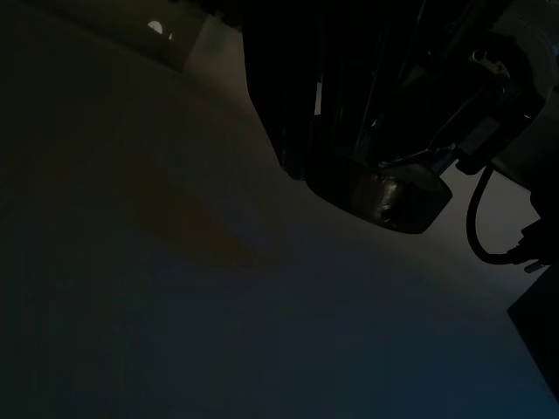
When you look at this photo, can you tell me which of the two, the spot at (375, 80) or the spot at (508, 145), is positioned farther away from the camera that took it?
=> the spot at (508, 145)
If you measured straight from the spot at (508, 145) to the spot at (375, 80) with a ruler, what would you get, in cm?
=> 9.6 centimeters
